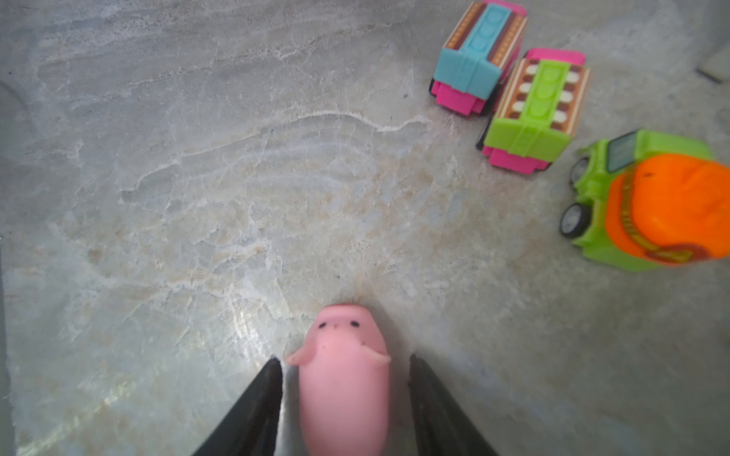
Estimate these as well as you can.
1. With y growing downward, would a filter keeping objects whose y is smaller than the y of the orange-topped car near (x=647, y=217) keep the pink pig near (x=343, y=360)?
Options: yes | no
no
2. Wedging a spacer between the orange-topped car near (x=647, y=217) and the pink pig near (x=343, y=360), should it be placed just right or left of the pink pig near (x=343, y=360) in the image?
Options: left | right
right
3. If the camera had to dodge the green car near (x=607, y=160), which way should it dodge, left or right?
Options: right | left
left
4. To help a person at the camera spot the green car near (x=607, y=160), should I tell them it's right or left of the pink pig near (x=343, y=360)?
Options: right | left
right
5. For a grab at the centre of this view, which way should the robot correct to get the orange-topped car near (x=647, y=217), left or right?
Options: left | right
right
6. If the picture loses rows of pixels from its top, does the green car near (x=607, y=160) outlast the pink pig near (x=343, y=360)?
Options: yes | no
no
